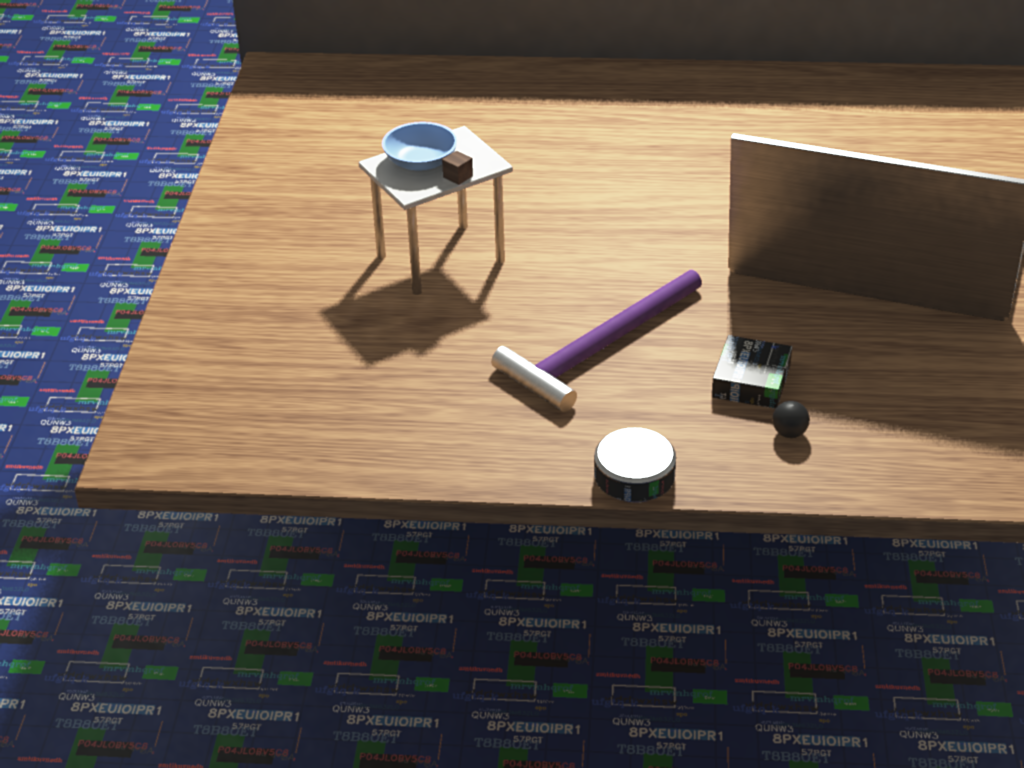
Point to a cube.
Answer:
(457,167)

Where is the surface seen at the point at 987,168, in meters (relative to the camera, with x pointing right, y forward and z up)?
(0.619, 2.298, 0.280)

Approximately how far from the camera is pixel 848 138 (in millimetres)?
2362

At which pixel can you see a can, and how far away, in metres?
[634,465], 1.815 metres

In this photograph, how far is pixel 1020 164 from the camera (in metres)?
2.303

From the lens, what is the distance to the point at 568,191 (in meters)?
2.278

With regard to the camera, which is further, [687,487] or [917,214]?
[917,214]

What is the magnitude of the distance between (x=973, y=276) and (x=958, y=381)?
131 mm

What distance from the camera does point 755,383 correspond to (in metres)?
1.924

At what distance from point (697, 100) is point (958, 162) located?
1.212 ft

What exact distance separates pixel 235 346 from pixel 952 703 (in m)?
1.099

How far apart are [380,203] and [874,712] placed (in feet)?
3.175

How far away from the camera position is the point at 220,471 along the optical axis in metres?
1.875

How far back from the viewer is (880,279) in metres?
2.058

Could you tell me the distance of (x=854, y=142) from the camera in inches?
92.69

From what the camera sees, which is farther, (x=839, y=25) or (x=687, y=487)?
(x=839, y=25)

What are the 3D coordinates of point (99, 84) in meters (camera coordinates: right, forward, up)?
(-0.881, 3.770, 0.639)

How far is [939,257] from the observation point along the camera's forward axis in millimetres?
2003

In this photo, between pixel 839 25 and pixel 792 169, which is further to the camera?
pixel 839 25
